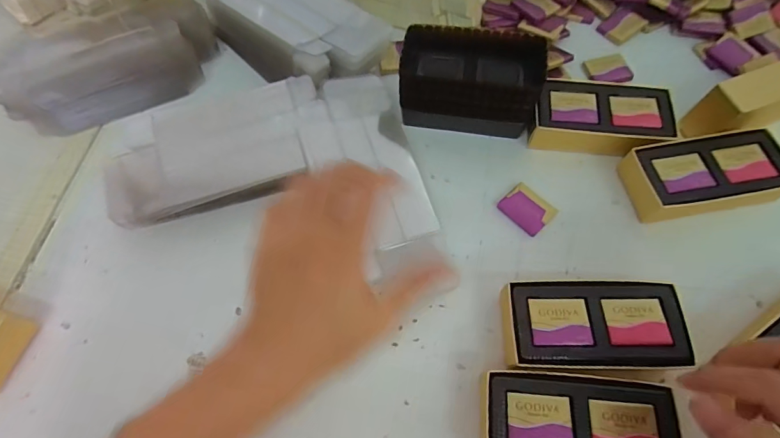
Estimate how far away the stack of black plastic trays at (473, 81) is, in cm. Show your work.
Endpoints: (398, 81), (545, 81)
True size ≈ 12.7 cm
Size in the image = 545 - 398 = 147 px
Focal length ≈ 420 px
Depth = focal length · true size / size in the image = 420 · 12.7 / 147 = 36.3 cm
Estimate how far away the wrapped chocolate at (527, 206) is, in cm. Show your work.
Endpoints: (507, 193), (545, 225)
True size ≈ 4.2 cm
Size in the image = √((545 - 507)² + (225 - 193)²) = 50 px
Depth = focal length · true size / size in the image = 420 · 4.2 / 50 = 35.3 cm
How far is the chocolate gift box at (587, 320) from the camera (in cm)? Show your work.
Endpoints: (503, 325), (686, 325)
True size ≈ 12.9 cm
Size in the image = 686 - 503 = 183 px
Depth = focal length · true size / size in the image = 420 · 12.9 / 183 = 29.6 cm
